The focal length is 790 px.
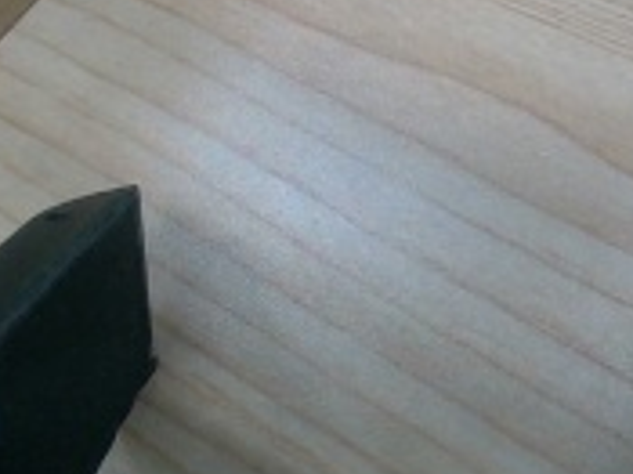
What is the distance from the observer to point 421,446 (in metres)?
0.10

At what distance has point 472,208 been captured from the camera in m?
0.11

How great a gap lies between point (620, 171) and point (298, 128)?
0.05 meters

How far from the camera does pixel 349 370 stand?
0.345ft

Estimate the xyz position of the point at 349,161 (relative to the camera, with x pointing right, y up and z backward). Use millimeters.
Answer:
(5, 12, -119)

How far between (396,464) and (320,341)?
0.02m

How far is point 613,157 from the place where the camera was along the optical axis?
114mm

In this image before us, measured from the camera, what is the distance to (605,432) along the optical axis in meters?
0.10

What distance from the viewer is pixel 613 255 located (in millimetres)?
108

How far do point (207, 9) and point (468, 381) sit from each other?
7.6 centimetres

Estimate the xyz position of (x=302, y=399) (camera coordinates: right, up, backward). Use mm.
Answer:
(-2, -21, -104)

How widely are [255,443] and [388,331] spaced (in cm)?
2.3

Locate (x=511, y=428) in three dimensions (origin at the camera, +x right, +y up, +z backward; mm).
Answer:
(25, -24, -100)

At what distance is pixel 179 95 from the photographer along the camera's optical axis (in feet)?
0.42

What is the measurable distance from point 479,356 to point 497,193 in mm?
25

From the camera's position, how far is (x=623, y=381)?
0.10m

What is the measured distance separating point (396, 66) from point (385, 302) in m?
0.04

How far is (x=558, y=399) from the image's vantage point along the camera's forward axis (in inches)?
3.95
